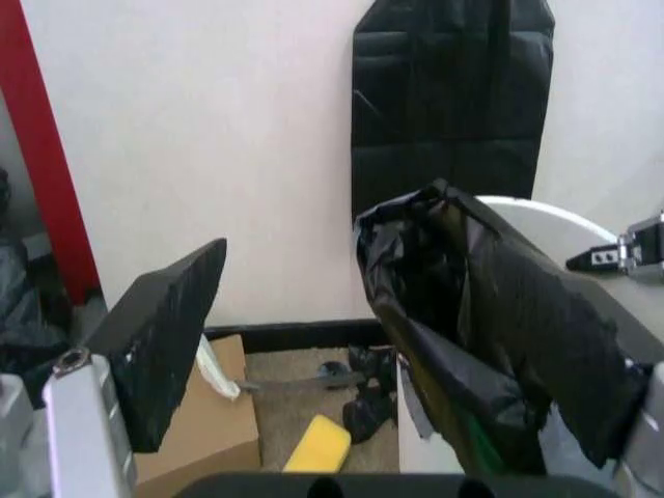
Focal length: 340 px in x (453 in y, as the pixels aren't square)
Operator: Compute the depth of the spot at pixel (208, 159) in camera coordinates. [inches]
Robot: It's 21 in away.
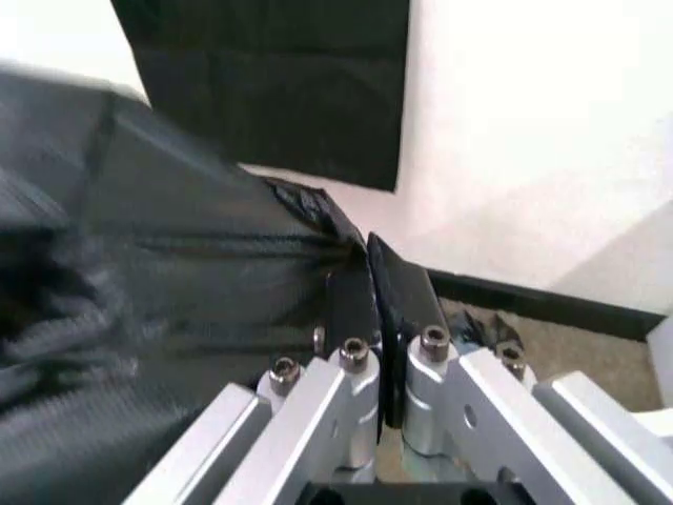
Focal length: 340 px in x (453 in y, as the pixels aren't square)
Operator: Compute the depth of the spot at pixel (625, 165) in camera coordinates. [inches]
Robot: It's 14 in away.
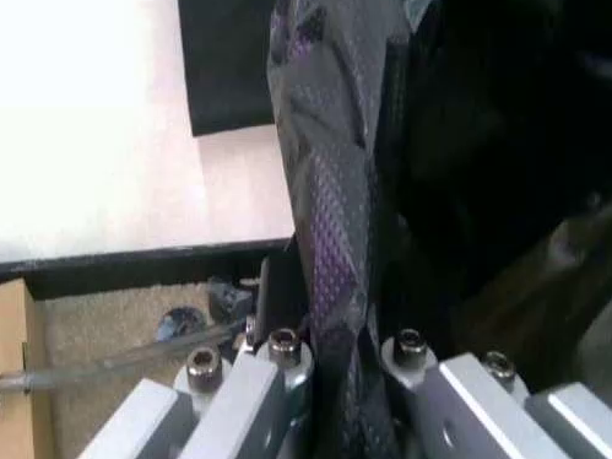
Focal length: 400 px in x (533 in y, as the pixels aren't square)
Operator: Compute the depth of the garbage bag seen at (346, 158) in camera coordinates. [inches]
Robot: It's 4 in away.
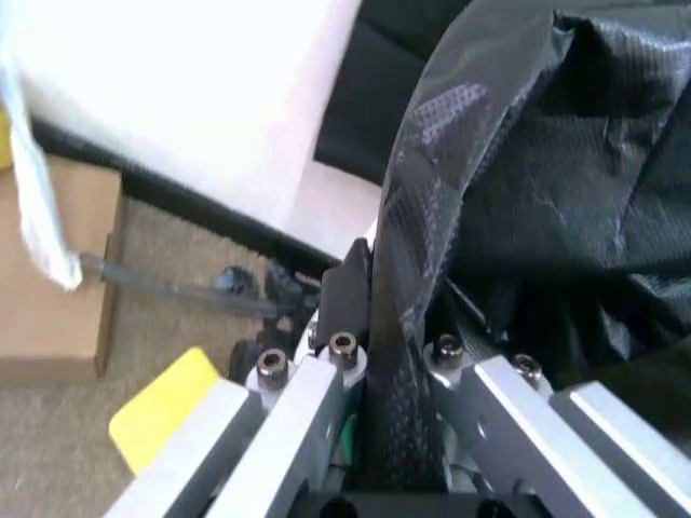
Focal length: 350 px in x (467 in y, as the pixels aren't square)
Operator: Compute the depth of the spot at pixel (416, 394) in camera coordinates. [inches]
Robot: It's 3 in away.
